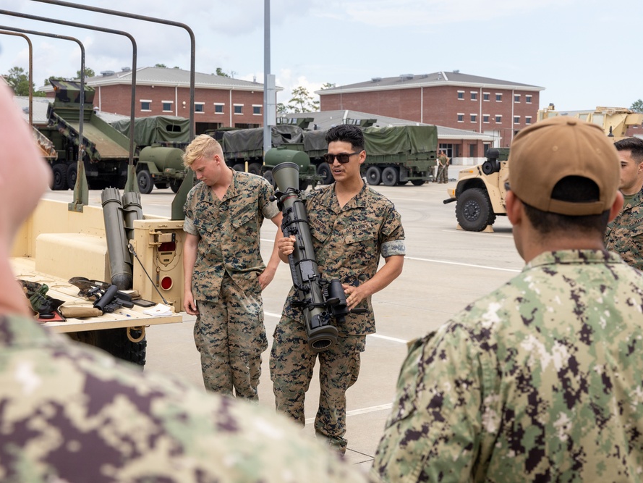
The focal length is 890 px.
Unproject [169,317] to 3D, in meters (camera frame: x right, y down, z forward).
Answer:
(-0.87, 0.43, 5.10)

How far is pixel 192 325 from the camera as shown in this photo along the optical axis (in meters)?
8.73

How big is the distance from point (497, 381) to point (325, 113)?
204 feet

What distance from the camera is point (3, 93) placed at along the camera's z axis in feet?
2.93

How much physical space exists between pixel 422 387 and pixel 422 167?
34.9m

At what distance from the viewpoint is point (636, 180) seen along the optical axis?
5.60 meters

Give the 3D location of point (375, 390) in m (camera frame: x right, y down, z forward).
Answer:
(0.39, 1.07, 6.44)

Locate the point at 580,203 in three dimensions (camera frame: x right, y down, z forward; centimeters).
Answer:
(53, -8, 182)

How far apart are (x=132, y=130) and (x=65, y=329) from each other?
1.94m

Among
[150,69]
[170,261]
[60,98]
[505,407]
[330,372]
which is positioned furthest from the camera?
[150,69]

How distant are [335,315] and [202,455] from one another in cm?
365

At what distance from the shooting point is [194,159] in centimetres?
522

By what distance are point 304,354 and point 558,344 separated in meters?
3.05

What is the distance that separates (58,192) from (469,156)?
46094mm

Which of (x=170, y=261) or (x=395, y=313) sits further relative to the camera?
(x=395, y=313)

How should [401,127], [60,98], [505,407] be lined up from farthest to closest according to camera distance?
[401,127] → [60,98] → [505,407]

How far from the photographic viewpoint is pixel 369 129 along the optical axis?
120ft

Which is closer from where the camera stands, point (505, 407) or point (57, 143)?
point (505, 407)

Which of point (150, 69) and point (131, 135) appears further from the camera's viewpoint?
point (150, 69)

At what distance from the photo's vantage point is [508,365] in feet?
5.57

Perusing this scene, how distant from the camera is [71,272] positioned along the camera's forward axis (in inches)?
249

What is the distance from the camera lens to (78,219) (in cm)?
684

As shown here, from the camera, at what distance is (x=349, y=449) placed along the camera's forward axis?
521 cm
